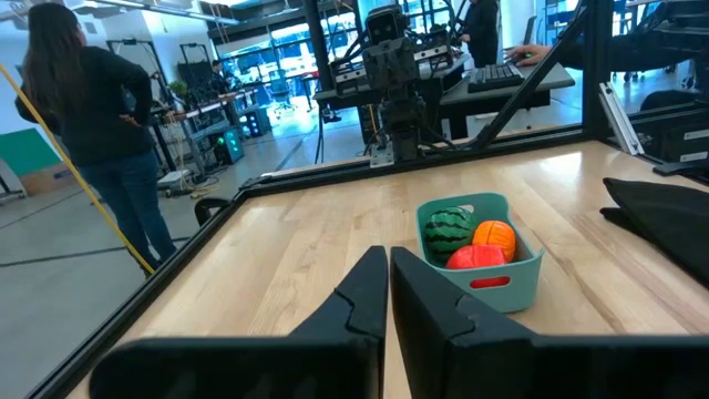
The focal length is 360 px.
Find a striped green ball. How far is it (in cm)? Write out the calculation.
Position in the image: (449, 228)
Edges: (427, 245), (472, 215)
Size in pixels = √((472 - 427)² + (245 - 215)²) = 54 px
Real size ≈ 5.9 cm
Depth = focal length × real size / size in pixels = 360 × 5.9 / 54 = 39.3 cm
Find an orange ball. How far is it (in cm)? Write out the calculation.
Position in the image: (493, 233)
Edges: (477, 227), (515, 247)
Size in pixels = √((515 - 477)² + (247 - 227)²) = 43 px
Real size ≈ 4.0 cm
Depth = focal length × real size / size in pixels = 360 × 4.0 / 43 = 33.5 cm
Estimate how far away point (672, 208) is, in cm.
38.4
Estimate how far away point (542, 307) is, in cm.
31.9
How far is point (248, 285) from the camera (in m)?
0.46
